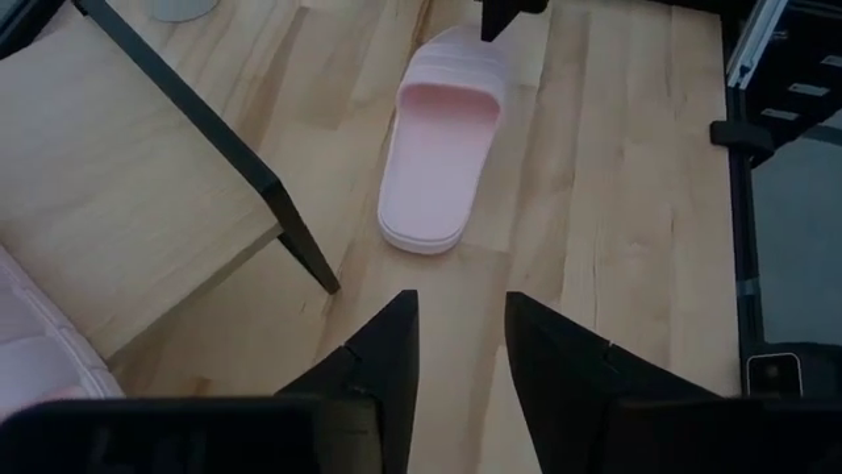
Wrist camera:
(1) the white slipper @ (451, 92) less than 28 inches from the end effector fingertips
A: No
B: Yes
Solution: B
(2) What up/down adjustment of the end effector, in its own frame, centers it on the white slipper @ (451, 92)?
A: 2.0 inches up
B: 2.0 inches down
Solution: A
